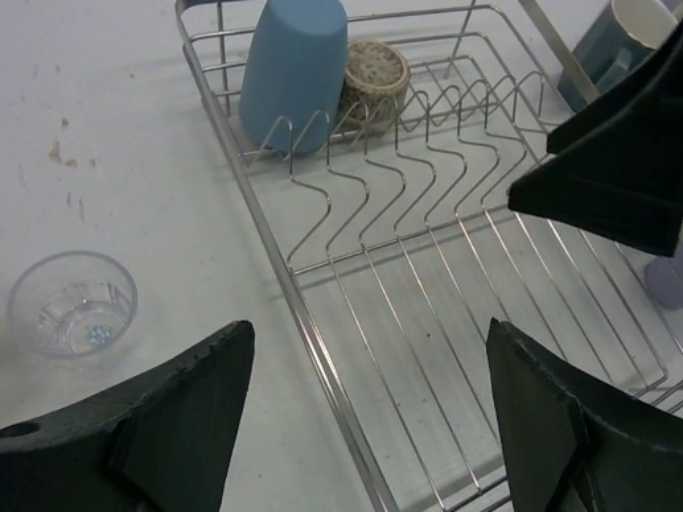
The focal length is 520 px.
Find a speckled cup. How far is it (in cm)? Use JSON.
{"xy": [378, 73], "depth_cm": 43.0}
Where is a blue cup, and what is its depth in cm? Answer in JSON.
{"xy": [293, 79], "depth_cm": 35.4}
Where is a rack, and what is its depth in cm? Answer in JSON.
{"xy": [395, 244], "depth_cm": 44.3}
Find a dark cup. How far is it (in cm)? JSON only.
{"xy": [633, 25], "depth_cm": 52.3}
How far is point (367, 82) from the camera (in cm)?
42.1
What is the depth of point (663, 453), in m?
0.063
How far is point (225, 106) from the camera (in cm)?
44.8
